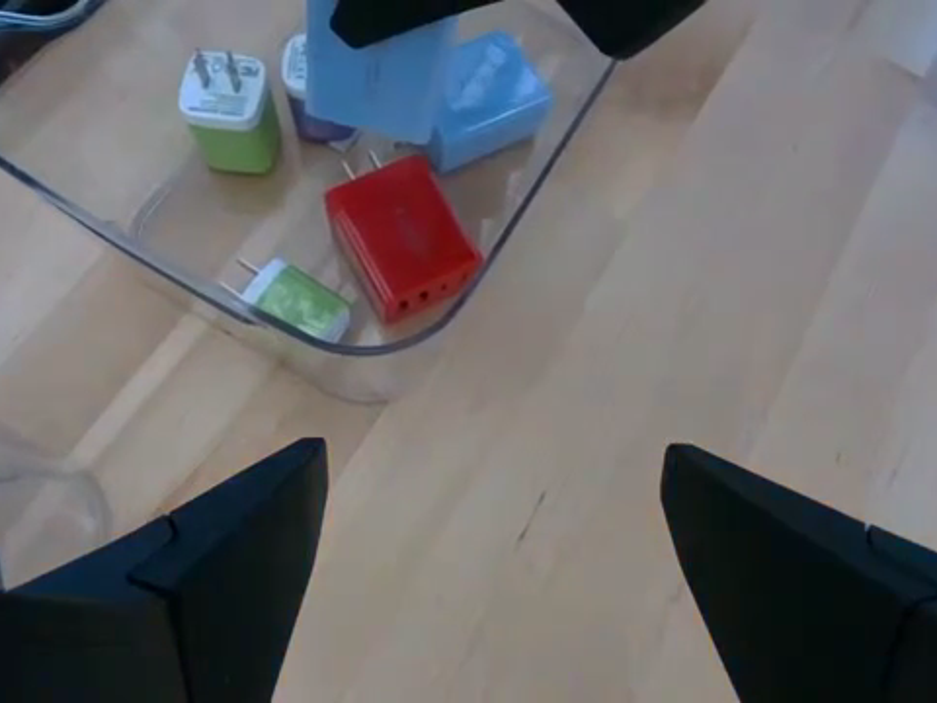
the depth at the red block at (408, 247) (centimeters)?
26.1
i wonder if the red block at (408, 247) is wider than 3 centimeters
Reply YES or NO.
YES.
